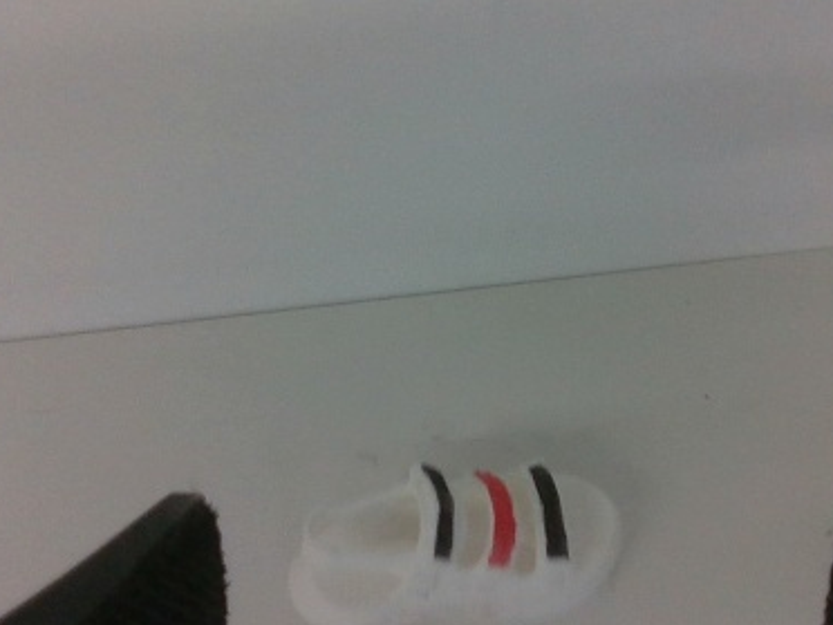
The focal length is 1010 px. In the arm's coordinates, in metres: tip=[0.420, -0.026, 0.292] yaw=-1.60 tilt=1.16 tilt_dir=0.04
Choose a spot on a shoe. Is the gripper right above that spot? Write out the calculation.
Shoe: at (462, 543)
Where the gripper would land: below the picture
Gap right in the picture ≈ -0.044 m
Gap up in the picture ≈ 0.153 m
Picture right, in the arm's axes = (cos(yaw), sin(yaw)) = (cos(-1.60), sin(-1.60)) = (-0.029, -1.000)
Picture up, in the arm's axes = (-sin(yaw), cos(yaw)) = (1.000, -0.029)
Move = gap right × picture right + gap up × picture up = -0.044 × (-0.029, -1.000) + 0.153 × (1.000, -0.029) = (0.154, 0.040) m
New position = tip + move = (0.420, -0.026) + (0.154, 0.040) = (0.574, 0.014) m
Distance to move = √(0.154² + 0.040²) = 0.159 m
Lined up (within 0.02 m)? 0.159 ≥ 0.02, so no
